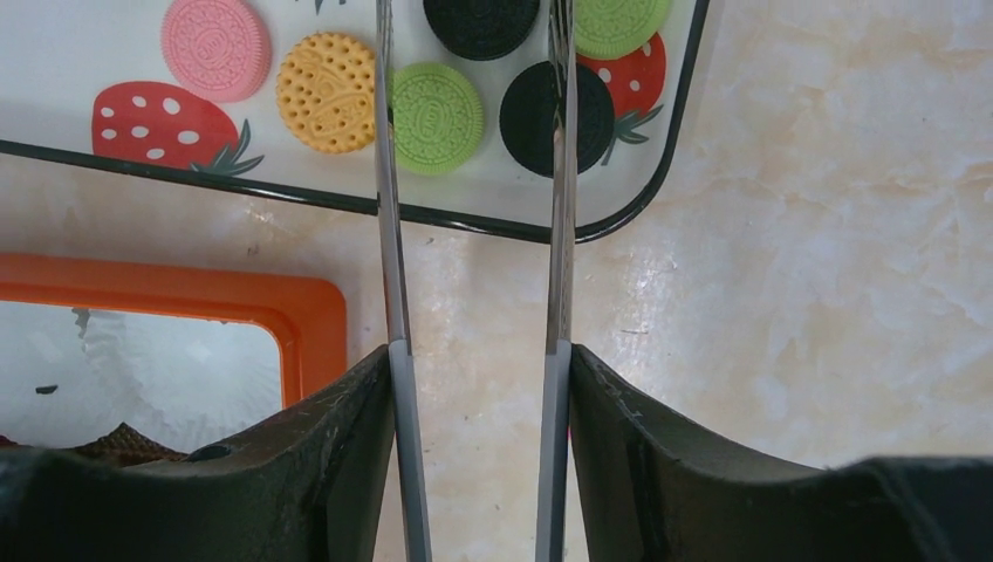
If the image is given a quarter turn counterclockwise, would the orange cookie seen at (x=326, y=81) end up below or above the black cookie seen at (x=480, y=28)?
Below.
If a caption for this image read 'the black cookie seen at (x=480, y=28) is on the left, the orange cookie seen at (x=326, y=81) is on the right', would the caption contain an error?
Yes.
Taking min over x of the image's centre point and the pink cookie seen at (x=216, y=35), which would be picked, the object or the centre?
The object.
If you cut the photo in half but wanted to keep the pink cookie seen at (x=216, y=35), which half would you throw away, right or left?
Right.
